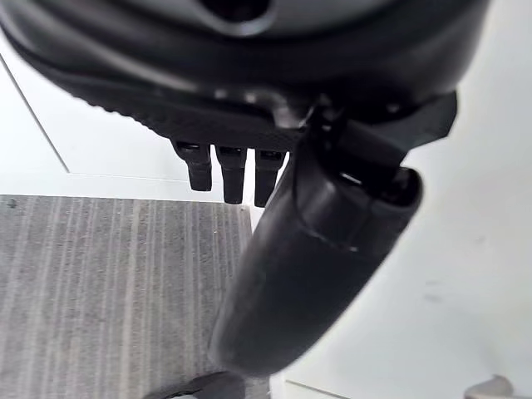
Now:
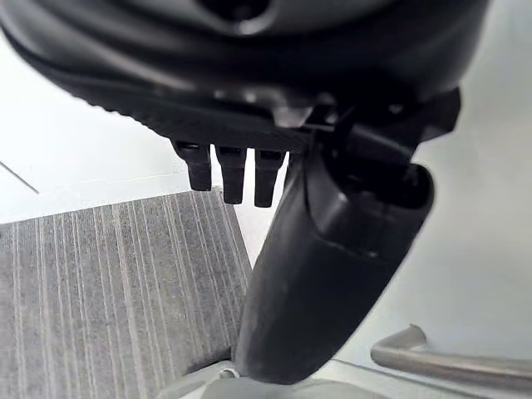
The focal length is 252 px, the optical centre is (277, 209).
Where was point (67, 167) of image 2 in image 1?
[106, 153]
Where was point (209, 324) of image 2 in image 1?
[206, 341]
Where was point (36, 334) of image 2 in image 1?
[25, 316]
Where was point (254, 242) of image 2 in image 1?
hidden
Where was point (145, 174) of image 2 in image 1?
[175, 176]
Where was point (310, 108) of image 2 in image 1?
on the gripper
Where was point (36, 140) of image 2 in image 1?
[89, 120]
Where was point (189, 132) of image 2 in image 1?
on the gripper
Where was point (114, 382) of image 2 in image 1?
[93, 386]
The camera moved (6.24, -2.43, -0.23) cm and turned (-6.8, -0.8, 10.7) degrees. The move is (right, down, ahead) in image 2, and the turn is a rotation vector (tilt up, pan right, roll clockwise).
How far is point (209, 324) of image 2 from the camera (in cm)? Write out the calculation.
Match in image 1: (206, 341)
Lens distortion: small
Without the rotation = (206, 341) rotated by (6.8, 0.8, -10.7) degrees = (235, 314)
Disparity in x = 235 - 209 = 26 px
Pixels from centre = 235 - 277 = -42 px
Depth = (focal length * move right - pixels from centre * move ahead) / disparity = (252 * 6.24 - (-42) * (-0.23)) / 26 = (1572.48 - 9.66) / 26 = 1562.82 / 26 = 60.1 cm
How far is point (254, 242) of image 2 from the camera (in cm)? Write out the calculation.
Match in image 1: hidden, so can't triangulate
Depth by eye ~ 63.5 cm
